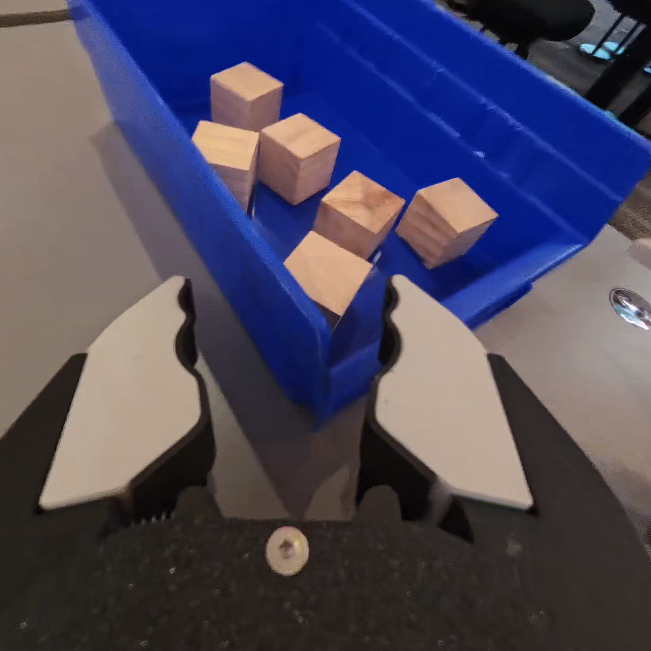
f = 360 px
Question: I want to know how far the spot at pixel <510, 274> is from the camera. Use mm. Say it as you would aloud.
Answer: One hundred ninety-seven millimetres

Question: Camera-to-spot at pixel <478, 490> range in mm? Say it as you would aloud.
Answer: Sixty-five millimetres

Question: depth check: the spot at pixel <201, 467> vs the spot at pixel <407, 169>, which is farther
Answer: The spot at pixel <407, 169>

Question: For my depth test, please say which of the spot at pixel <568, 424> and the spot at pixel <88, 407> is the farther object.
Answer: The spot at pixel <568, 424>

